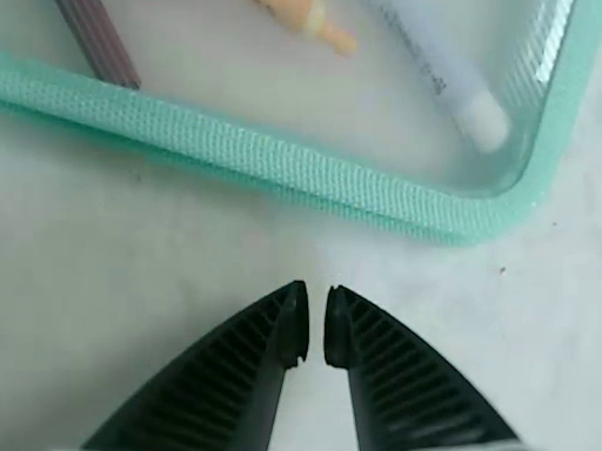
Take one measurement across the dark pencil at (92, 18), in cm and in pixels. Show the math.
Real size ≈ 1.1 cm
Edge pixels: (72, 30), (106, 11)
Size in the image = sqrt((106 - 72)^2 + (30 - 11)^2) = 39 px
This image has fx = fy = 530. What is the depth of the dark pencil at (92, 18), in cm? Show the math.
Distance from the camera = focal length * real size / size in the image = 530 * 1.1 / 39 = 14.9 cm
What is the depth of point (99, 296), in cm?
15.3
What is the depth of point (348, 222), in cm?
17.0
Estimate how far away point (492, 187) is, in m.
0.17
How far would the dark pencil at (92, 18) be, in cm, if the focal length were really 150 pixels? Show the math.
Distance from the camera = focal length * real size / size in the image = 150 * 1.1 / 39 = 4.2 cm
